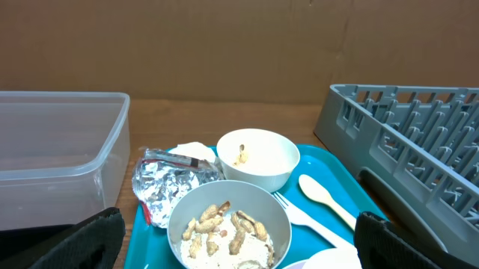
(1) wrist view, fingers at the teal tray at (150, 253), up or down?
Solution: Down
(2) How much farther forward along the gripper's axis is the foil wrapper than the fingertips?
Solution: 168 mm
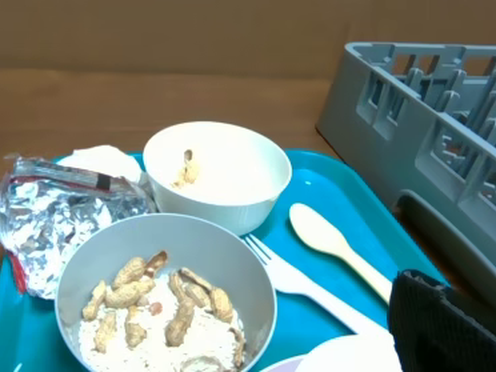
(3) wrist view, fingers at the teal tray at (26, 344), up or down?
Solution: Down
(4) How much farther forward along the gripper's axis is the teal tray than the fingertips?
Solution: 100 mm
